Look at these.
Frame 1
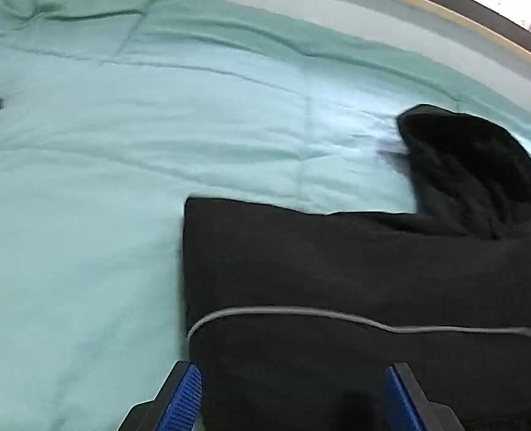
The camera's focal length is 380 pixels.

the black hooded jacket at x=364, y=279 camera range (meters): 0.240
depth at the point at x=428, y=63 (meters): 0.865
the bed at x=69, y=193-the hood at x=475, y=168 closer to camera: bed
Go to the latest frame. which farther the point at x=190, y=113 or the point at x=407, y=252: point at x=190, y=113
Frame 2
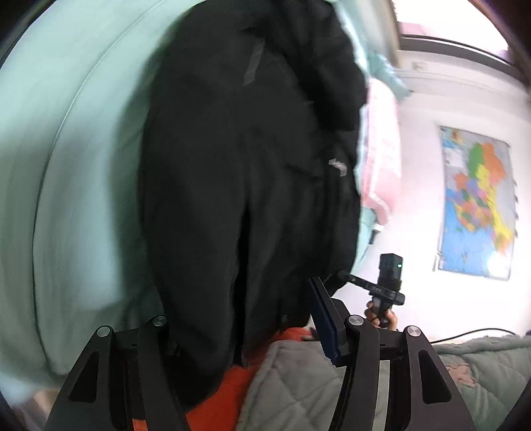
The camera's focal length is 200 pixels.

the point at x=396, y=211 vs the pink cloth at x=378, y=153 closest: pink cloth at x=378, y=153
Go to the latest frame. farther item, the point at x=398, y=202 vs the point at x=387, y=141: point at x=398, y=202
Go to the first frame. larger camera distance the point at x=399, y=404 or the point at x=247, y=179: point at x=247, y=179
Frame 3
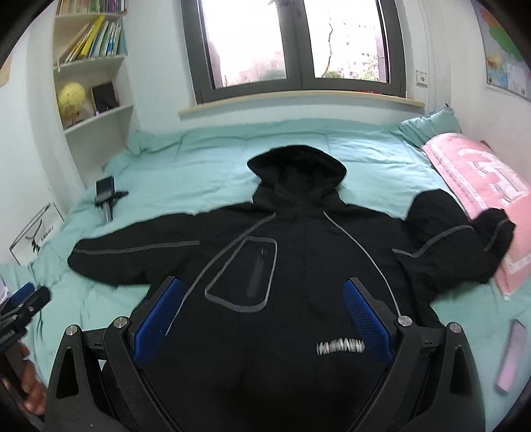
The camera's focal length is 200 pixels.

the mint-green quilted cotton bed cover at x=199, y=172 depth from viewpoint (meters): 0.761
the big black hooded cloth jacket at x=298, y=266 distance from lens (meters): 0.373
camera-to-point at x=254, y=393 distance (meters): 0.195
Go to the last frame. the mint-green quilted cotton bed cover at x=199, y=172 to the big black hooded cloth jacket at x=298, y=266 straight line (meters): 0.572
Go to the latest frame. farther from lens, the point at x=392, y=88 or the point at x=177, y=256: point at x=392, y=88
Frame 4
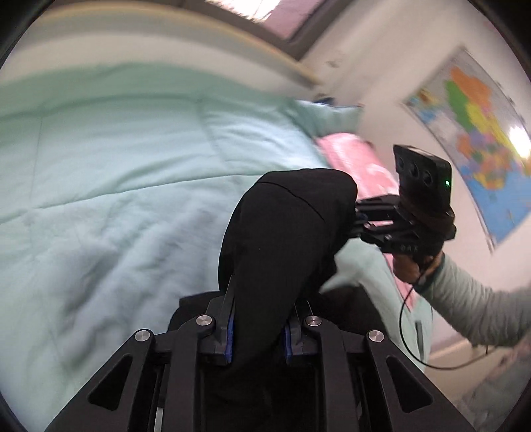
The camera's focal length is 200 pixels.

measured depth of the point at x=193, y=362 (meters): 0.051
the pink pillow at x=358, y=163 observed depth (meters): 0.708
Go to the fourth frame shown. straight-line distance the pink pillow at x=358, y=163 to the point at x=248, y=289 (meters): 0.776
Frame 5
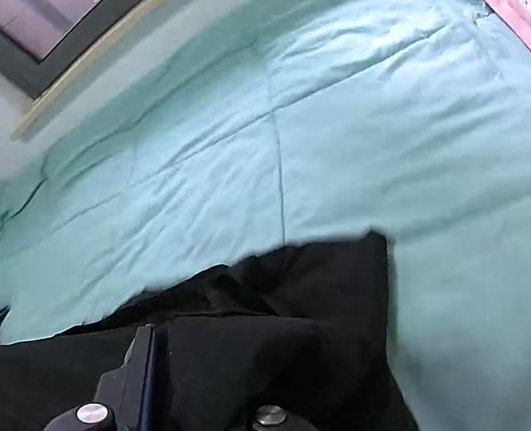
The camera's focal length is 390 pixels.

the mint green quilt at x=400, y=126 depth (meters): 0.500
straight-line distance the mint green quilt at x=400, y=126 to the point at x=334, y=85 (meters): 0.169
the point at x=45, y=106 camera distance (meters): 1.023
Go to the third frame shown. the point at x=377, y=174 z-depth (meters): 0.615
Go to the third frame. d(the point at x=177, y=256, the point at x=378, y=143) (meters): 0.909
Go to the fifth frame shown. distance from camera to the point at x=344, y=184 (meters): 0.504
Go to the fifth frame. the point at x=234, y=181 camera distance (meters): 0.634
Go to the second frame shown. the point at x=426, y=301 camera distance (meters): 0.843
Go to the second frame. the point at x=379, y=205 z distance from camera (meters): 0.837
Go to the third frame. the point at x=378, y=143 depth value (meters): 0.780
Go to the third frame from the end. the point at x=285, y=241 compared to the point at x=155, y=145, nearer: point at x=285, y=241
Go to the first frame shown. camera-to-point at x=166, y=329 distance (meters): 0.248
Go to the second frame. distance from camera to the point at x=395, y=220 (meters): 1.028
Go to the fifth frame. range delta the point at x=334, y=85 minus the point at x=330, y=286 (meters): 0.211
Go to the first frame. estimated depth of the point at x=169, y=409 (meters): 0.085
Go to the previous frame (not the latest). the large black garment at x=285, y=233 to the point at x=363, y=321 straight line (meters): 0.344
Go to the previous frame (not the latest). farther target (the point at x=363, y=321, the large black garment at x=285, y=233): point at x=363, y=321
